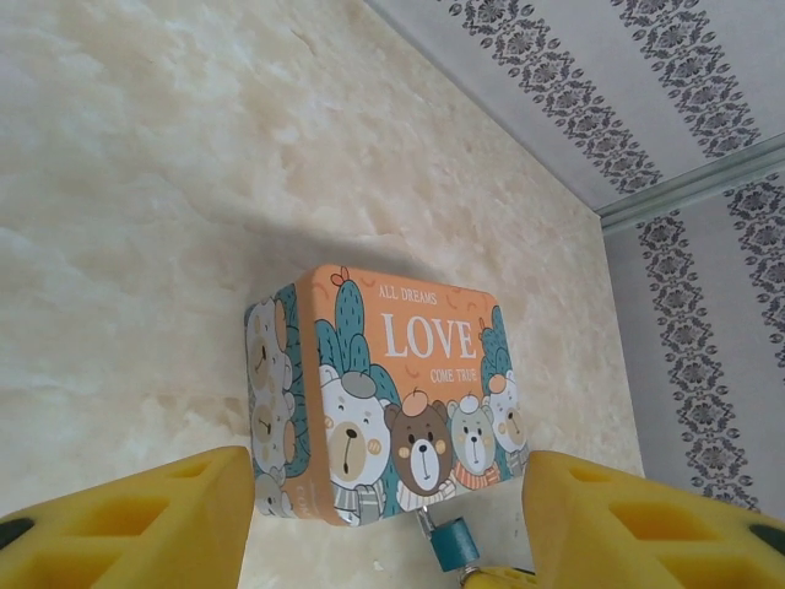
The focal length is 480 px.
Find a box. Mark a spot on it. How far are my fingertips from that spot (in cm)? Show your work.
Where the fingertips would meet: at (388, 474), depth ≈ 9.4 cm
Box: at (393, 393), depth ≈ 25.9 cm
Ahead = object depth - fingertip depth = 25.9 - 9.4 = 16.5 cm
Right of the fingertips ≈ 0.4 cm
Down from the fingertips ≈ 1.6 cm
Distance = √(ahead² + right² + down²) = √(16.5² + 0.4² + 1.6²) = 16.6 cm
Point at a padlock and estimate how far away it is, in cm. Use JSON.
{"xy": [454, 540], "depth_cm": 30.7}
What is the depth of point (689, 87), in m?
0.630
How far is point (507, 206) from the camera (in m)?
0.582
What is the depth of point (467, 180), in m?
0.533
